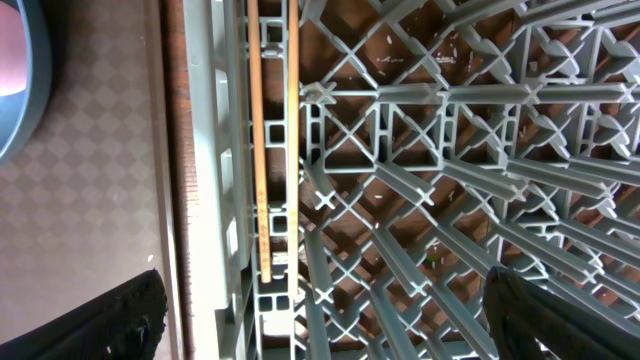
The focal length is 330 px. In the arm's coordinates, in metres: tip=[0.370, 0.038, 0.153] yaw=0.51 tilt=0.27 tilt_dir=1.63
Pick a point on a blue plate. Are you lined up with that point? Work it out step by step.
Blue plate: pixel (23, 105)
Spot straight below the gripper: (294, 191)
Error right in the image ≈ -0.148 m
Error up in the image ≈ 0.057 m
Image right, in the arm's axes = (cos(yaw), sin(yaw)) = (cos(0.51), sin(0.51)) = (0.873, 0.488)
Image up, in the arm's axes = (-sin(yaw), cos(yaw)) = (-0.488, 0.873)
Move = error right × image right + error up × image up = -0.148 × (0.873, 0.488) + 0.057 × (-0.488, 0.873) = (-0.157, -0.022) m
Goal = tip + move = (0.370, 0.038) + (-0.157, -0.022) = (0.213, 0.016) m
Length of the move = √((-0.157)² + (-0.022)²) = 0.159 m
Lined up (within 0.02 m)? 0.159 ≥ 0.02, so no
